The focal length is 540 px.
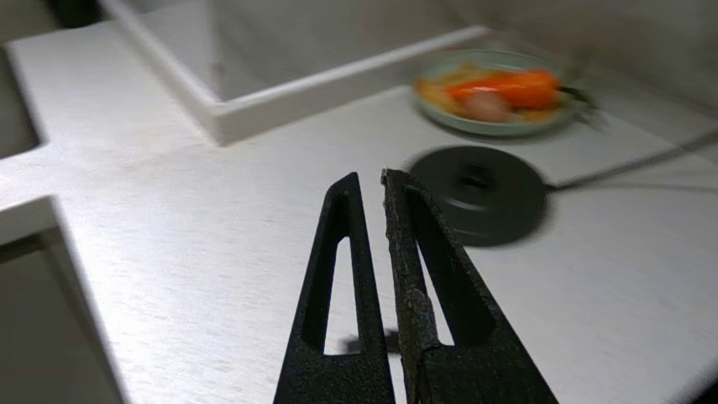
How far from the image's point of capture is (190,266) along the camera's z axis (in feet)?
1.44

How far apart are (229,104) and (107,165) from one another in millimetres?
141

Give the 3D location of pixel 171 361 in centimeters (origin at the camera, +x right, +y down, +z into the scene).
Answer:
(-12.9, 11.0, 36.9)

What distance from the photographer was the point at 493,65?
2.287 ft

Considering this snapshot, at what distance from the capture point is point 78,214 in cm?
49.3

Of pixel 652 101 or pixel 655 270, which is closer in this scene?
pixel 655 270

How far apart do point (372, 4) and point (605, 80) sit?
0.923ft

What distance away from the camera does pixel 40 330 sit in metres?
0.57

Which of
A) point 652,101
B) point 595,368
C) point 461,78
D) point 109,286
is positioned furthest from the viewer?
point 461,78

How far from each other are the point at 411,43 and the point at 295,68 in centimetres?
16.7

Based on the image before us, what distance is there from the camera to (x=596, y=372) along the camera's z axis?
14.25 inches

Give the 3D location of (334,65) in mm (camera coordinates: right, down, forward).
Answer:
(-29, -160, 639)

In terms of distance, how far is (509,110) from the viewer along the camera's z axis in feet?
1.97

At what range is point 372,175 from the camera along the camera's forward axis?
53.6 centimetres

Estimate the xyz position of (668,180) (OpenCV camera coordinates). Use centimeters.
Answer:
(29.3, -2.1, 52.4)

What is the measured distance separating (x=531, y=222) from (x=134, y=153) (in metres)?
0.41

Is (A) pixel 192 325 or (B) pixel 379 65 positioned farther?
(B) pixel 379 65

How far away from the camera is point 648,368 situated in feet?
1.20

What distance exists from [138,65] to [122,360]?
495 mm

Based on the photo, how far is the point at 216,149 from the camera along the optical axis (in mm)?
575

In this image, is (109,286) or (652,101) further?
(652,101)

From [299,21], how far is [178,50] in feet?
0.52

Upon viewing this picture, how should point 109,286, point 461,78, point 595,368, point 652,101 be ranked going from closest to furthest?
point 595,368 → point 109,286 → point 652,101 → point 461,78
